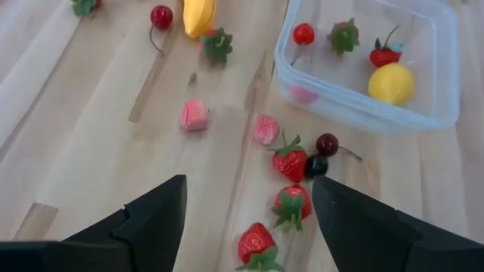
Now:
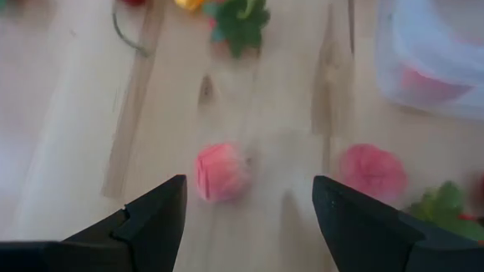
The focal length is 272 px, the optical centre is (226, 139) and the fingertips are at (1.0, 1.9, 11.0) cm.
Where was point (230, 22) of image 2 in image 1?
[211, 47]
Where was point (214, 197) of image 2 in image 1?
[189, 122]
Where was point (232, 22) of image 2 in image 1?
[212, 48]
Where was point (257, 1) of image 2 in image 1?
[226, 39]
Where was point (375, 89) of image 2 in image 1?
[279, 94]
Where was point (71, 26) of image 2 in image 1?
[124, 32]
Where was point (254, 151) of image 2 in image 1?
[212, 112]
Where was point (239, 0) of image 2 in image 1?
[218, 38]
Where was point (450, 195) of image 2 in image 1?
[297, 140]
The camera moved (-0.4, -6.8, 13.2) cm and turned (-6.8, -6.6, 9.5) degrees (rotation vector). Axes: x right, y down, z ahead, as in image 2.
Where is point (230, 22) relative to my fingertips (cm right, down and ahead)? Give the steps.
Same point in image 1: (211, 47)
Lens distortion: small
Corrected for the turn = (211, 47) rotated by (6.8, 6.6, -9.5) degrees = (224, 11)
Parallax in y = 11 − 22 = -11 px
Pixels from centre = 11 − 139 = -128 px
Depth = (focal length × move down − pixels from centre × move ahead) / parallax = (272 × (-6.8) − (-128) × 13.2) / (-11) = (-1849.6 − (-1689.6)) / (-11) = -160 / (-11) = 14.5 cm
Right of the camera = (x − centre x) × depth / focal length = (230 − 226) × 14.5 / 272 = 0.2 cm
Down from the camera = (y − centre y) × depth / focal length = (22 − 139) × 14.5 / 272 = -6.2 cm
From the fingertips = (right, down, depth) − fingertips = (0.2, -6.2, 14.5) − (1.0, 1.9, 11.0) = (-0.8, -8.1, 3.5) cm
Would closing now pinch that exact spot? no
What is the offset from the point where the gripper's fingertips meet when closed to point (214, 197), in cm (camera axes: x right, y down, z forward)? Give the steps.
Same point in image 1: (189, 122)
Lens distortion: small
Corrected for the turn = (189, 122) rotated by (6.8, 6.6, -9.5) degrees = (215, 93)
Parallax in y = 93 − 197 = -104 px
Pixels from centre = 93 − 139 = -46 px
Depth = (focal length × move down − pixels from centre × move ahead) / parallax = (272 × (-6.8) − (-46) × 13.2) / (-104) = (-1849.6 − (-607.2)) / (-104) = -1242.4 / (-104) = 11.9 cm
Right of the camera = (x − centre x) × depth / focal length = (214 − 226) × 11.9 / 272 = -0.5 cm
Down from the camera = (y − centre y) × depth / focal length = (197 − 139) × 11.9 / 272 = 2.5 cm
From the fingertips = (right, down, depth) − fingertips = (-0.5, 2.5, 11.9) − (1.0, 1.9, 11.0) = (-1.5, 0.6, 0.9) cm
Would closing now pinch that exact spot? maybe
